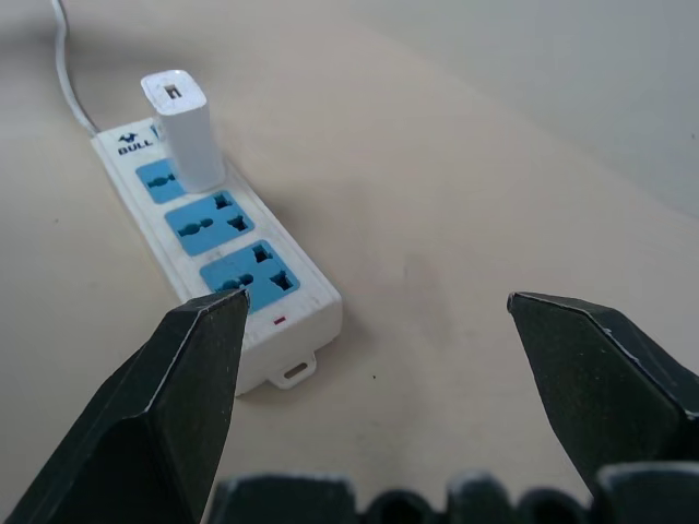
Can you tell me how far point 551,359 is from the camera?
0.280 feet

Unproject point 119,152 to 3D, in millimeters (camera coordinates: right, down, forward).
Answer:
(-124, -60, 237)

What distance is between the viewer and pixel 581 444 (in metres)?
0.076

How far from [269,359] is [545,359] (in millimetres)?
122

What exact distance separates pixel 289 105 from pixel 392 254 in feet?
0.537

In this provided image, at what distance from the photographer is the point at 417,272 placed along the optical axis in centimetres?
24.3

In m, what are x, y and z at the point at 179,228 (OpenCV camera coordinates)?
(-0.079, -0.016, 0.207)

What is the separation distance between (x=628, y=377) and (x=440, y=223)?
0.686 feet

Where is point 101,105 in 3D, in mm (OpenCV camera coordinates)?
(-181, -116, 317)

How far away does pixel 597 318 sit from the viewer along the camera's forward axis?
0.240 feet

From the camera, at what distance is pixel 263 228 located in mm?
212

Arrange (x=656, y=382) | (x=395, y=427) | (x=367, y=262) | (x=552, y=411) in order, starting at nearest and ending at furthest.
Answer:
1. (x=656, y=382)
2. (x=552, y=411)
3. (x=395, y=427)
4. (x=367, y=262)

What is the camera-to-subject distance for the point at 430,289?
235mm

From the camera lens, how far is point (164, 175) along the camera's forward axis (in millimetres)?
229

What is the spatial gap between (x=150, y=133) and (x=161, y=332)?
0.700 ft

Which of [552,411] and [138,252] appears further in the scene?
[138,252]

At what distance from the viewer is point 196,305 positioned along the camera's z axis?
0.269 feet

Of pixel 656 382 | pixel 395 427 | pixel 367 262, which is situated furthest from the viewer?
pixel 367 262

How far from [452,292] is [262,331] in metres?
0.111

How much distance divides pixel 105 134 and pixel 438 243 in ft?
0.666

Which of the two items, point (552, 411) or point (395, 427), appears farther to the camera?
point (395, 427)

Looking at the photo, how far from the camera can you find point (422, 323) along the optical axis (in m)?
0.220
